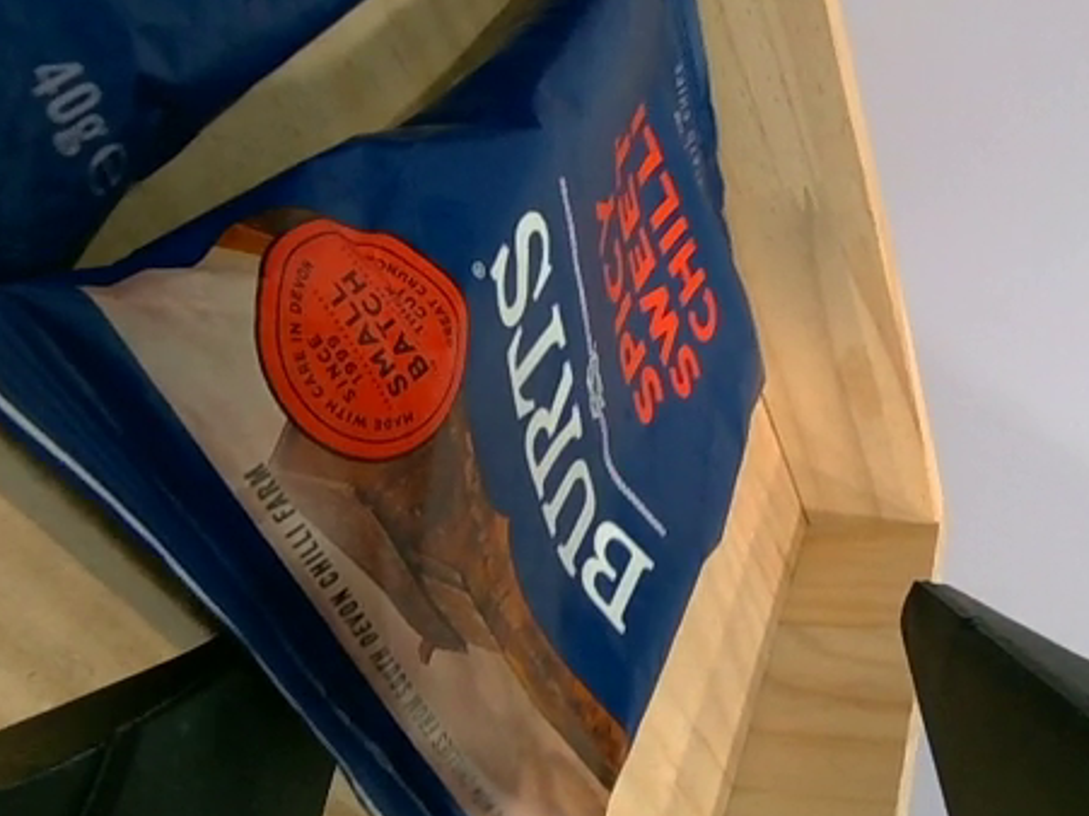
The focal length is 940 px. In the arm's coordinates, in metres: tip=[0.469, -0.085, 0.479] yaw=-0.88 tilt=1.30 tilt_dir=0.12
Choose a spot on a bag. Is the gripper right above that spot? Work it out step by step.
Bag: pixel (56, 44)
Going straight down, the gripper lands at: (548, 608)
Offset right in the picture ≈ -0.081 m
Offset up in the picture ≈ 0.057 m
Picture right, in the arm's axes = (cos(yaw), sin(yaw)) = (cos(-0.88), sin(-0.88)) = (0.637, -0.771)
Picture up, in the arm's axes = (-sin(yaw), cos(yaw)) = (0.771, 0.637)
Move = offset right × picture right + offset up × picture up = -0.081 × (0.637, -0.771) + 0.057 × (0.771, 0.637) = (-0.008, 0.099) m
Target = tip + move = (0.469, -0.085) + (-0.008, 0.099) = (0.461, 0.014) m
Length of the move = √((-0.008)² + 0.099²) = 0.099 m
Lined up (within 0.02 m)? 0.099 ≥ 0.02, so no
